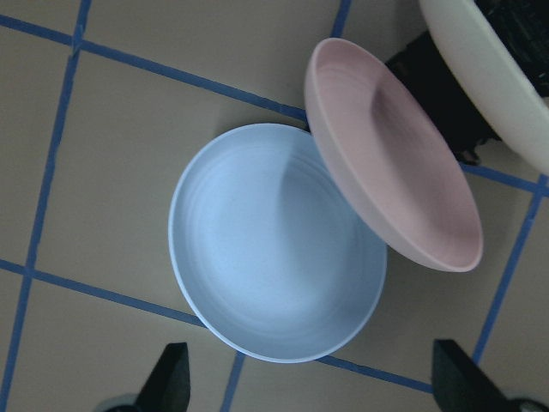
how much behind the surface at <319, 353> is the surface at <189, 57>
(Unit: cm) Answer in a sentence.
Along the optical axis, the surface at <189, 57> is offset behind the surface at <319, 353> by 5.7 cm.
Between the surface at <365, 385> and the surface at <319, 353>, what's the distance in cm? Answer in a sentence.
The distance of the surface at <365, 385> from the surface at <319, 353> is about 14.3 cm.
Would the surface at <383, 367> be farther from the viewpoint than the surface at <445, 346>? Answer yes or no.
Yes.
What depth does the camera see the surface at <365, 385> at in cm? Answer in a sentence.
Measured from the camera, the surface at <365, 385> is 43.3 cm away.
Camera-to-surface at <306, 24> range in cm? Answer in a sentence.
The camera is separated from the surface at <306, 24> by 38.1 cm.
